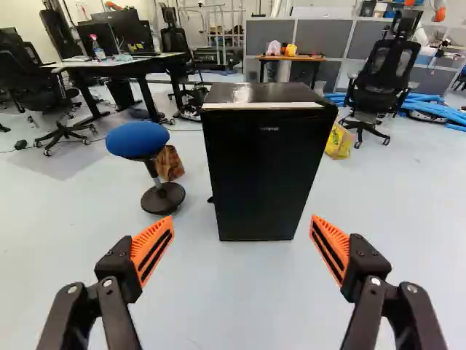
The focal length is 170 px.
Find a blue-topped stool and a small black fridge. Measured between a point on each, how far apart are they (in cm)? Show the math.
Blue-topped stool: pixel (137, 139), depth ≈ 86.9 cm
Small black fridge: pixel (266, 171), depth ≈ 72.5 cm
Difference across the image ≈ 64.5 cm
Depth difference = 86.9 - 72.5 = 14.4 cm
Total distance = √(difference across the image² + depth difference²) = √(64.5² + 14.4²) = 66.1 cm
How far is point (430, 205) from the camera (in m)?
1.272
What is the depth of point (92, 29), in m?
1.617
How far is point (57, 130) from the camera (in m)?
2.003
